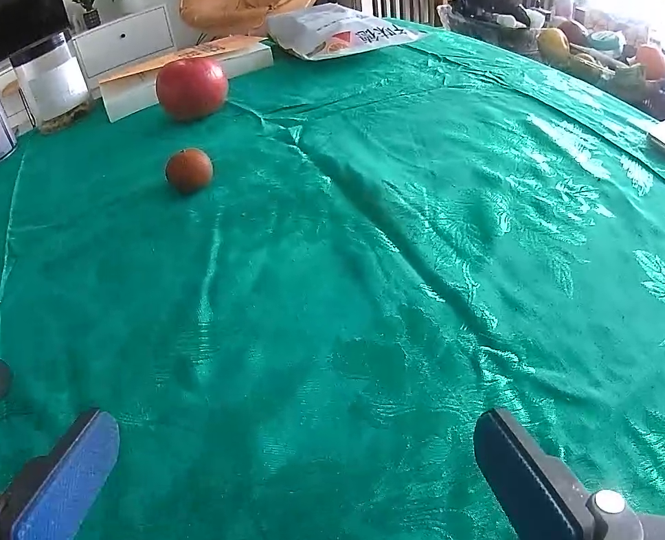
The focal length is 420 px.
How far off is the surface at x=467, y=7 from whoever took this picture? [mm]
694
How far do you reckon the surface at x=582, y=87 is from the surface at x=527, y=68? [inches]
2.9
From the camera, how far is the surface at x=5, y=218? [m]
0.290
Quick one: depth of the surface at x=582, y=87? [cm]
39.9
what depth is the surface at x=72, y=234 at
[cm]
25.8
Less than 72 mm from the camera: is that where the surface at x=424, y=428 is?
no
